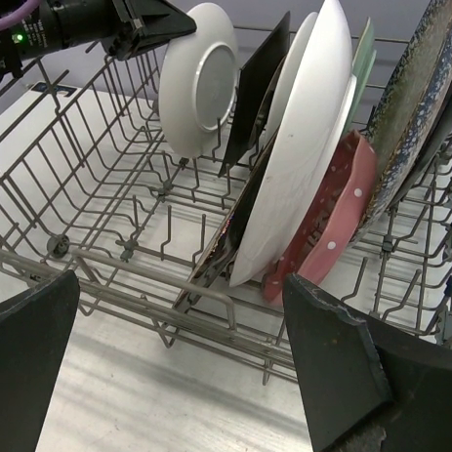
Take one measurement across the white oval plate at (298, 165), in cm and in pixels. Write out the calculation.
Real size ≈ 18.9 cm
Edge pixels: (263, 269), (346, 19)
Size in the image = √((346 − 263)² + (269 − 19)²) = 263 px
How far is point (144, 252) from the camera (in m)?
0.515
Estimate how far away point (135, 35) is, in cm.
38.7
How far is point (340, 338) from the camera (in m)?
0.097
